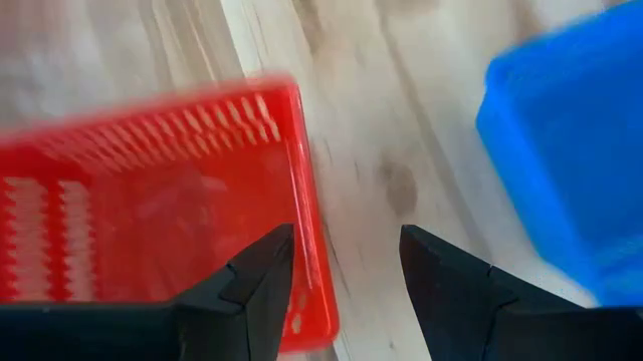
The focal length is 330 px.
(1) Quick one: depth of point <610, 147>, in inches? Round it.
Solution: 7
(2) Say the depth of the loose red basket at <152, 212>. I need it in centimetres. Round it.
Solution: 20
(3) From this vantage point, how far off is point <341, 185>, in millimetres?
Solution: 195
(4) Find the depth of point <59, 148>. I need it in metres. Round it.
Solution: 0.17
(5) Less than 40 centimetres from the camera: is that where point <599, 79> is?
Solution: yes
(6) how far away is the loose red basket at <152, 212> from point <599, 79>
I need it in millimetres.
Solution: 282
